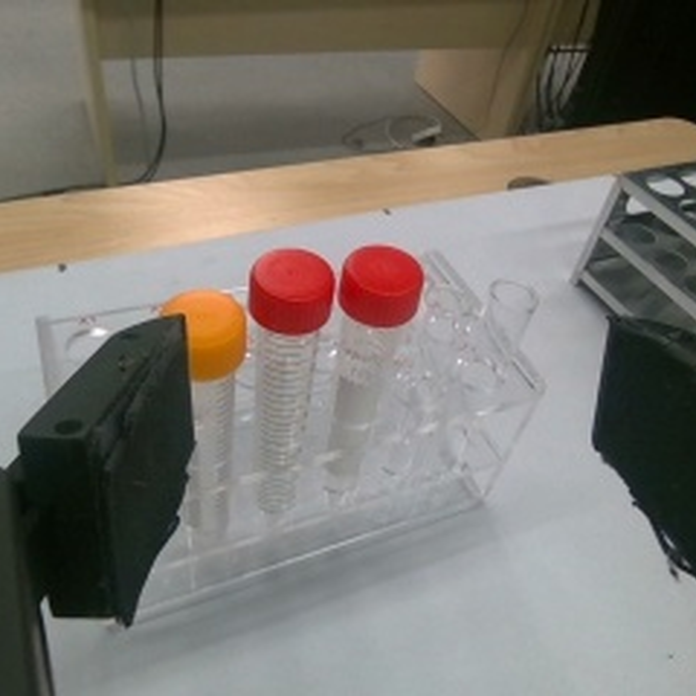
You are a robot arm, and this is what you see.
How wide does the red cap @ (291,276) measure? Measure in cm.
1.9 cm
Could you estimate how far the red cap @ (291,276) is from the camera? Measure in cm.
15.2 cm
